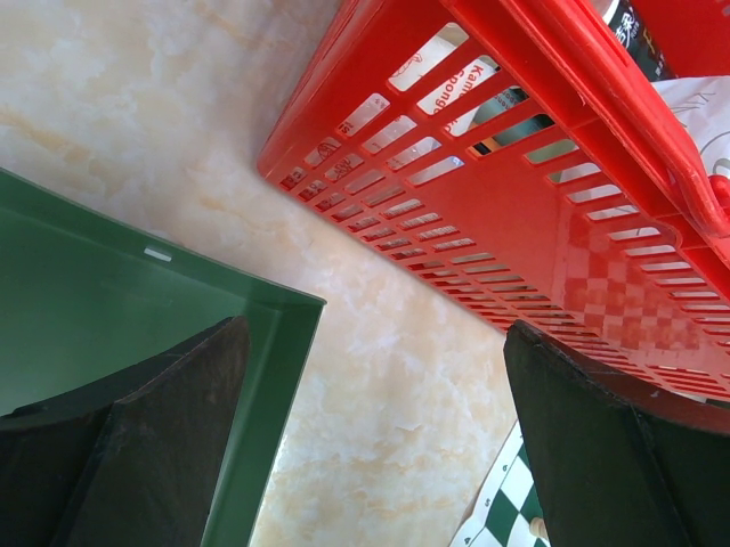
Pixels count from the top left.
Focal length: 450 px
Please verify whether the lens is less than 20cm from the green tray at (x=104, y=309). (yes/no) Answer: No.
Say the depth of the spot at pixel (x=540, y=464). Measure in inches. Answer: ~4.6in.
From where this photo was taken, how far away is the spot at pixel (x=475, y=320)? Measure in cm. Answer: ~41.8cm.
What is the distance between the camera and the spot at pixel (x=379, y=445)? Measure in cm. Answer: ~34.3cm.
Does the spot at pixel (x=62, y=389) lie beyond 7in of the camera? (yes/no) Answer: Yes.
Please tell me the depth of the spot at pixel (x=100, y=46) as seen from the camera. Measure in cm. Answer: ~27.2cm.
